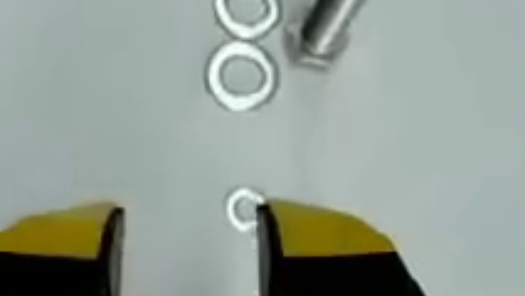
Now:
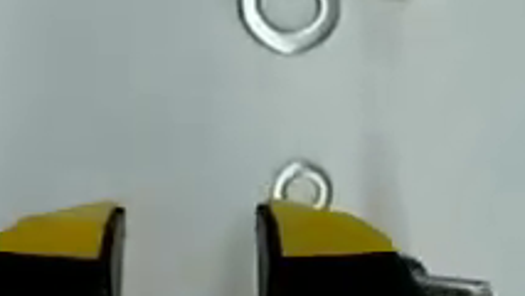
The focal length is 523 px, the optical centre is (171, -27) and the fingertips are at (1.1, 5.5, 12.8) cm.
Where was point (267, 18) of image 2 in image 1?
[226, 85]
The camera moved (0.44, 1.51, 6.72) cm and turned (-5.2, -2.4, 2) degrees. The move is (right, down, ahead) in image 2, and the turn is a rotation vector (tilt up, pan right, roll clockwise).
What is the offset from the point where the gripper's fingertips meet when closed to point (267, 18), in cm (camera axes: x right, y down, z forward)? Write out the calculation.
In image 1: (226, 85)
Lens distortion: too large to triangulate
Estimated depth ≈ 18.0 cm
Right of the camera = (x - centre x) · depth / focal length = (267 - 171) · 18.0 / 523 = 3.3 cm
Down from the camera = (y - centre y) · depth / focal length = (18 - (-27)) · 18.0 / 523 = 1.5 cm
Offset = (right, down, depth) - fingertips = (3.3, 1.5, 18.0) - (1.1, 5.5, 12.8) = (2.2, -4.0, 5.2) cm
Would the fingertips close on that exact spot? no
